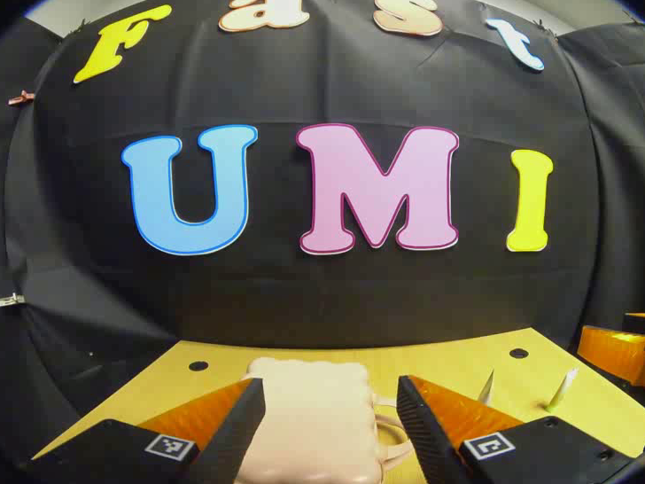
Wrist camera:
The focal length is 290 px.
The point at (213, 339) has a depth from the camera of 26.9 in.
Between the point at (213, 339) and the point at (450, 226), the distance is 26.8 in.
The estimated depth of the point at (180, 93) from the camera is 20.6 in.
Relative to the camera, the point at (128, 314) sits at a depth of 25.4 in.
